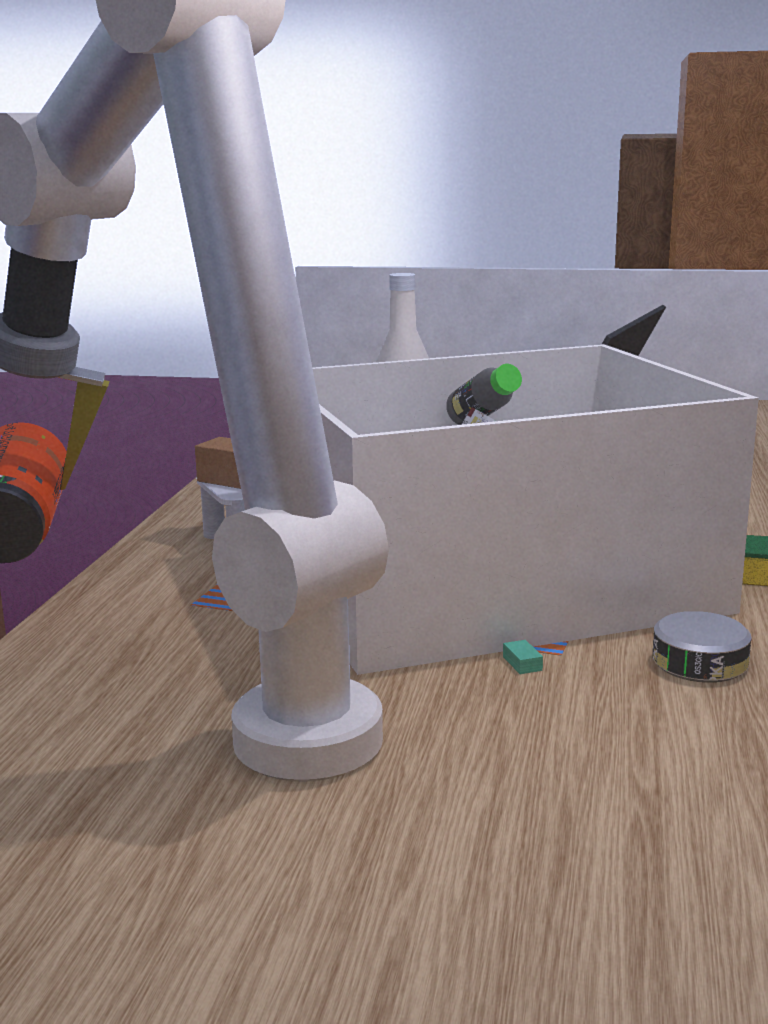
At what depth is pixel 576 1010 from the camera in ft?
2.160

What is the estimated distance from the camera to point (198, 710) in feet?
3.282

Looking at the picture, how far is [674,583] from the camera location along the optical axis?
3.745 feet

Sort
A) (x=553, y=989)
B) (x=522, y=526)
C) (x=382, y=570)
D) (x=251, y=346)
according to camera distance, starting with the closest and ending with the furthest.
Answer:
(x=553, y=989) < (x=251, y=346) < (x=382, y=570) < (x=522, y=526)

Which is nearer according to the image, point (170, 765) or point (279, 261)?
point (279, 261)

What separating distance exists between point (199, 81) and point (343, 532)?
328 millimetres

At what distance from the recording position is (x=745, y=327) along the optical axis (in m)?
2.026

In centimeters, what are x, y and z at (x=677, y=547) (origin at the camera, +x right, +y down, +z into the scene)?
(28.1, 3.4, 113.0)

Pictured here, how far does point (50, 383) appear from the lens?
6.058 meters

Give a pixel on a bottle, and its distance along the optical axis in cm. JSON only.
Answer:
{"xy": [484, 392], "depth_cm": 122.9}

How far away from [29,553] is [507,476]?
1.476 ft

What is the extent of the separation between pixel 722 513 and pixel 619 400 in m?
0.252

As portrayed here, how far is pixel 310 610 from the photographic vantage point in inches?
33.89

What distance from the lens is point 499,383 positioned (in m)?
1.207

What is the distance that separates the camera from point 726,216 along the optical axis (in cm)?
276.8

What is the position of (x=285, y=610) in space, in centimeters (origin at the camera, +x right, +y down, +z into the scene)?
(-7.1, 7.1, 84.4)

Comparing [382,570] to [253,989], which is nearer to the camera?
[253,989]

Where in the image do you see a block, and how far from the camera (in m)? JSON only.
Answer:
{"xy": [522, 657], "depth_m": 1.057}

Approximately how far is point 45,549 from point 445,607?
2852 millimetres
